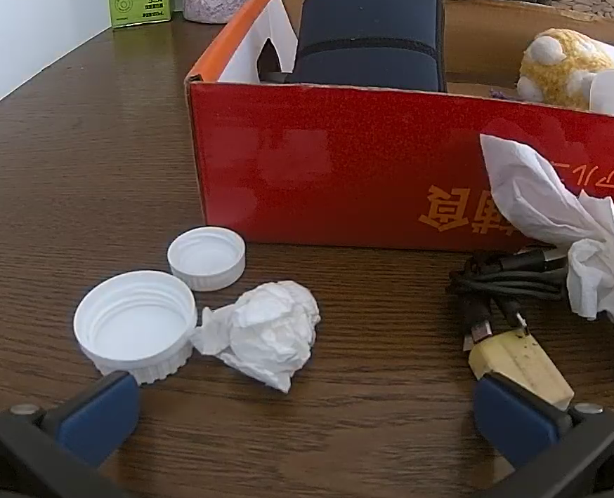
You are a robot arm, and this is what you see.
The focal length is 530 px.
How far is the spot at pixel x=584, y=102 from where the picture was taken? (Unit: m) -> Approximately 0.272 metres.
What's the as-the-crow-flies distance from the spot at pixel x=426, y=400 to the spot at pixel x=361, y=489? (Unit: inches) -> Best guess: 1.5 inches.
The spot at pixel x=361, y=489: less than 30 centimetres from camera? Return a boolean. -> true
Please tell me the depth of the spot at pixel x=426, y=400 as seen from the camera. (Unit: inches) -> Roughly 6.3 inches.
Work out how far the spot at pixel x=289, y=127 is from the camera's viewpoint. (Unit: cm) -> The spot at pixel x=289, y=127 sits about 18.1 centimetres away.
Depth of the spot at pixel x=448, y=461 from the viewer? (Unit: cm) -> Looks like 14.1 centimetres.
